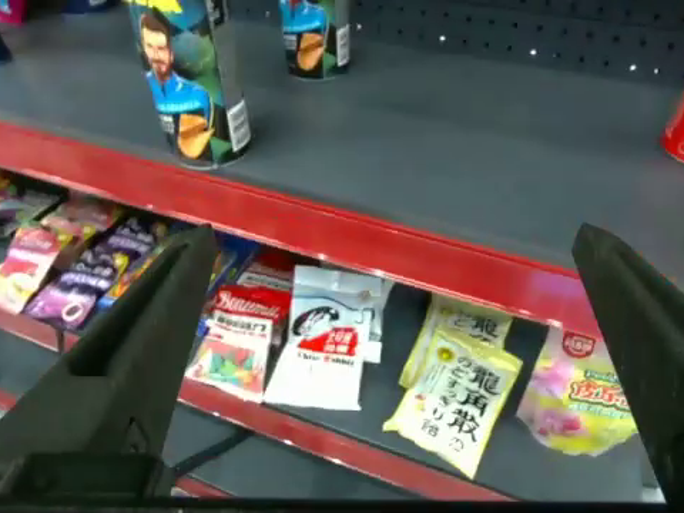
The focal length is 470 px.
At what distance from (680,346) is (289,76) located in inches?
18.45

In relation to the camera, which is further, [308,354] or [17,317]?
[17,317]

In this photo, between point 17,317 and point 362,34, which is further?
point 17,317

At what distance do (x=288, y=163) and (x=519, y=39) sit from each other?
312mm

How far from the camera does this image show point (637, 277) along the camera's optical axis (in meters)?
0.100

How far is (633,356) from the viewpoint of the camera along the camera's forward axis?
96mm

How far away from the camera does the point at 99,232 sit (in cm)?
91.6

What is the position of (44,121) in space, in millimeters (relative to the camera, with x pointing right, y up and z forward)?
(-274, 125, 444)

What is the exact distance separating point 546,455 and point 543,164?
18.14 inches

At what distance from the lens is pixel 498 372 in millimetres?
706

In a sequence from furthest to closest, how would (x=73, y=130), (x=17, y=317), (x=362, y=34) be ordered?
1. (x=17, y=317)
2. (x=362, y=34)
3. (x=73, y=130)

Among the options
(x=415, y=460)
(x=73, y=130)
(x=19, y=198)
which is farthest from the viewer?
(x=19, y=198)

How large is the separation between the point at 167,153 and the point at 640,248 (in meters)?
0.365

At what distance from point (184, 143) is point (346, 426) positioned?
47.1cm

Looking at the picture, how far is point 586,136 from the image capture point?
41.3 cm

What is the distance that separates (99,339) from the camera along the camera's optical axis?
0.285 feet

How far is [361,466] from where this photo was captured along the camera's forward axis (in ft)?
2.213

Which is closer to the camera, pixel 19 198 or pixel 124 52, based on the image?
pixel 124 52

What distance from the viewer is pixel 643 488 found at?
62.9 cm

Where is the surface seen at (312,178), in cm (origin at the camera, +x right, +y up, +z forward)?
(-2.2, 5.9, 36.0)

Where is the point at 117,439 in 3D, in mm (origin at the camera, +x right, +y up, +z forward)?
(-36, -30, 77)

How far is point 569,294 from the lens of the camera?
303mm

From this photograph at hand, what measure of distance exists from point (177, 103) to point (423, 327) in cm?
53.6
